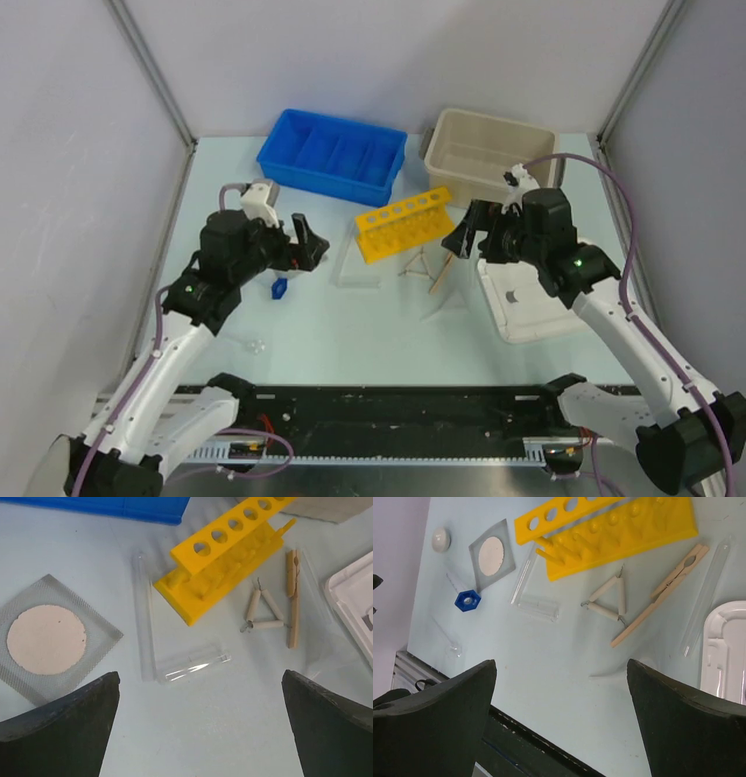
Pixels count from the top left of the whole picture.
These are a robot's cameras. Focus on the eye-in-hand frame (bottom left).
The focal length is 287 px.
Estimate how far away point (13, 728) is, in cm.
8.3
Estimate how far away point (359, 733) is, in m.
0.08
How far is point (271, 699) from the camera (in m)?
0.41
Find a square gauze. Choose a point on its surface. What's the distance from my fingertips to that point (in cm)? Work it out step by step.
Where the fingertips would meet: pixel (198, 673), depth ≈ 14.9 cm
Square gauze: pixel (44, 639), depth ≈ 33.5 cm
Ahead = object depth - fingertip depth = 33.5 - 14.9 = 18.6 cm
Right of the fingertips ≈ -18.4 cm
Down from the fingertips ≈ -1.7 cm
Straight-line distance = √(ahead² + right² + down²) = √(18.6² + (-18.4)² + (-1.7)²) = 26.2 cm
